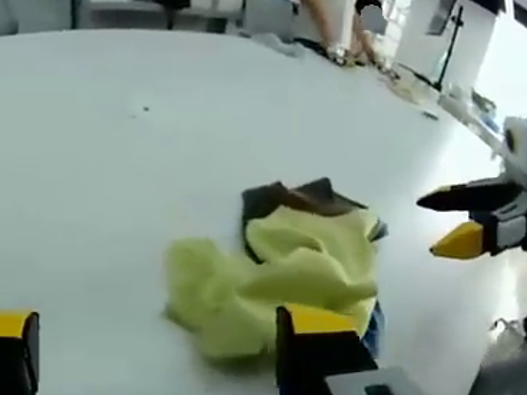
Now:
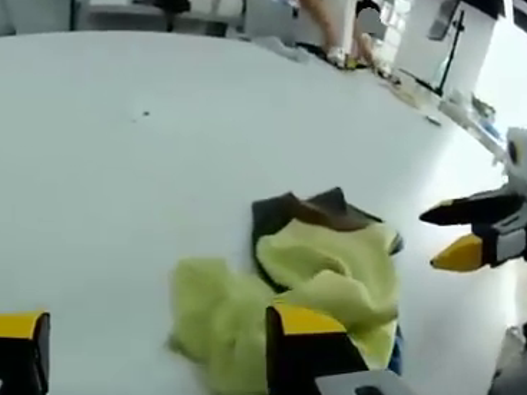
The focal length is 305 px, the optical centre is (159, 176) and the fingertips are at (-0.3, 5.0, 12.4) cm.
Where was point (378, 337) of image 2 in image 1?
[355, 311]
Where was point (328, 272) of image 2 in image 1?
[305, 249]
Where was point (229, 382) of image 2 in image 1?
[218, 347]
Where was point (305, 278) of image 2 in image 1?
[285, 254]
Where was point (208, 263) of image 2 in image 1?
[198, 243]
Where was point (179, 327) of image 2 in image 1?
[174, 299]
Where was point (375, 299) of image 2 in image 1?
[351, 275]
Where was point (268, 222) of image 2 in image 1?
[257, 208]
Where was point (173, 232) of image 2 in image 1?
[169, 217]
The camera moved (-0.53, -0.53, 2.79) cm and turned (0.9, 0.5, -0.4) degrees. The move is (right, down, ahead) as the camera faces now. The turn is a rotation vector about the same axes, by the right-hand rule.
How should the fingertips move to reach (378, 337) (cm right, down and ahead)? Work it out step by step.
Match in image 1: (355, 311)
Lens distortion: too large to triangulate
Estimated depth ~ 14.4 cm
Right of the camera ~ 14.8 cm
Down from the camera ~ 10.9 cm
Offset = (right, down, depth) - fingertips = (14.8, 10.9, 14.4) - (-0.3, 5.0, 12.4) = (15.1, 5.9, 2.0) cm
Between the fingers? no
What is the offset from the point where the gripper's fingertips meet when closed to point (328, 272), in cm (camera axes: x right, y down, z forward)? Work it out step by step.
Match in image 1: (305, 249)
Lens distortion: too large to triangulate
Estimated depth ~ 15.9 cm
Right of the camera ~ 10.3 cm
Down from the camera ~ 5.9 cm
Offset = (right, down, depth) - fingertips = (10.3, 5.9, 15.9) - (-0.3, 5.0, 12.4) = (10.6, 0.9, 3.5) cm
Between the fingers? no
